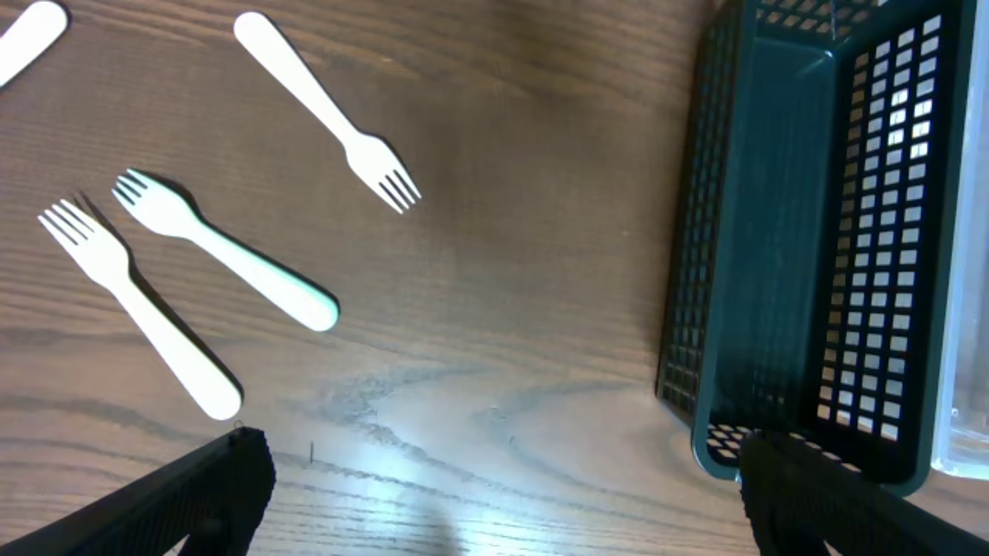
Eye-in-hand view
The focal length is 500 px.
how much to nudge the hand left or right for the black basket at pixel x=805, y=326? 0.211 metres to the right
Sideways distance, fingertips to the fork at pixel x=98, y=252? 0.245 metres to the left
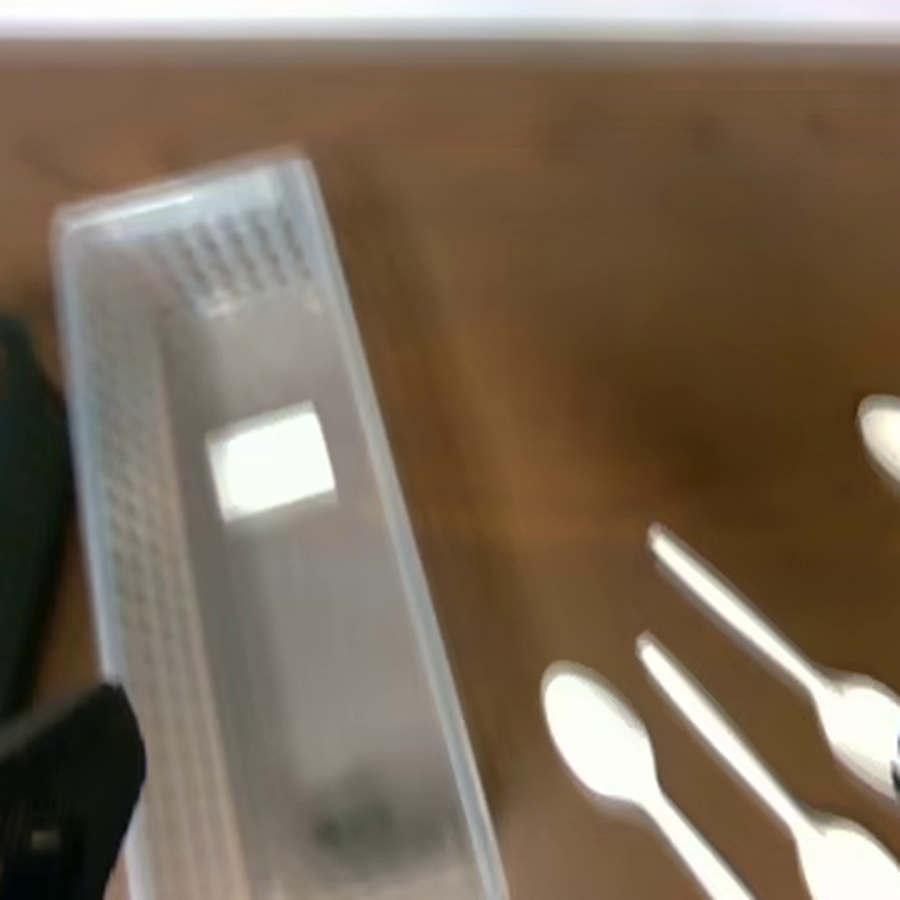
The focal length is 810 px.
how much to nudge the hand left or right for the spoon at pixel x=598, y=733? 0.042 metres to the right
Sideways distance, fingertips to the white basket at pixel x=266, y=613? 0.120 metres to the left
